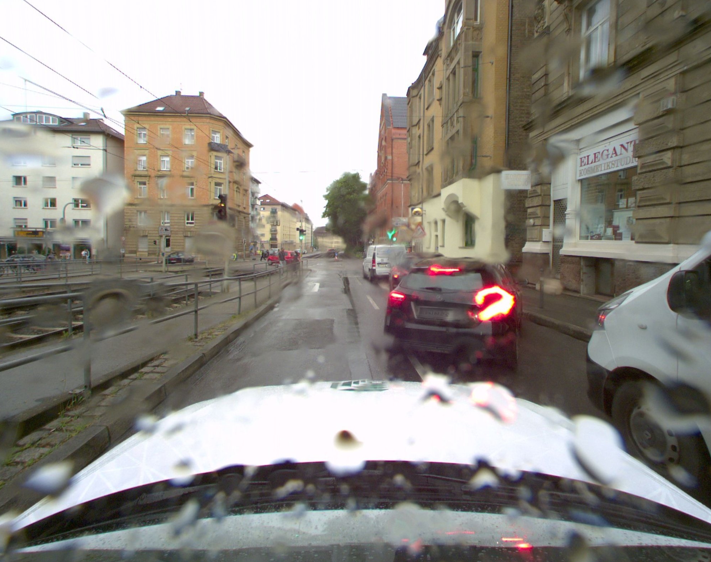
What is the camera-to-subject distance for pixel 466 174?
1588cm

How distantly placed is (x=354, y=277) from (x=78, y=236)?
148 feet

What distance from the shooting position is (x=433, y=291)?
4.55 meters

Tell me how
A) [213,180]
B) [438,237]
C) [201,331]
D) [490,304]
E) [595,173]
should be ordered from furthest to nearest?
1. [213,180]
2. [438,237]
3. [595,173]
4. [201,331]
5. [490,304]

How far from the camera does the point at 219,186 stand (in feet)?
154

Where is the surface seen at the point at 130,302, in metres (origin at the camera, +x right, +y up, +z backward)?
(-7.46, -0.69, -11.56)

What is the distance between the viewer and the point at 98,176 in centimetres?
4474

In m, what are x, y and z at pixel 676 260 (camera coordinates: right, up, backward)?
(1.91, 0.12, -2.07)

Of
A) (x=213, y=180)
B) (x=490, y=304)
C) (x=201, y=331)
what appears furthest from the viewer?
(x=213, y=180)

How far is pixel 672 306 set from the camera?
2.02 metres

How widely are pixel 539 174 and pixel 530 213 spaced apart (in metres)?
1.31

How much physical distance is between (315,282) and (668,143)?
45.3 feet

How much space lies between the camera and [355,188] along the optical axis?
76.0 meters

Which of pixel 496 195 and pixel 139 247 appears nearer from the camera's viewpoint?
pixel 496 195

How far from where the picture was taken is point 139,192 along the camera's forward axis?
45.8m

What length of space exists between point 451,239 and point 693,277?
19.2m

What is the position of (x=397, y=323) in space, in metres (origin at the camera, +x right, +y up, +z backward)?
(0.57, -0.56, -4.78)

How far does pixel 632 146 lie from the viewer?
7.54m

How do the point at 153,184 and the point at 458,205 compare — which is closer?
the point at 458,205

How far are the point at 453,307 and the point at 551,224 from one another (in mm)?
8622

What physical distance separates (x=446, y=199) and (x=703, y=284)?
17428 millimetres

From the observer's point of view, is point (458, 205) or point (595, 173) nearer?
point (595, 173)

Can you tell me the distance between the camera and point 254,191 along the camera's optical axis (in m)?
75.0
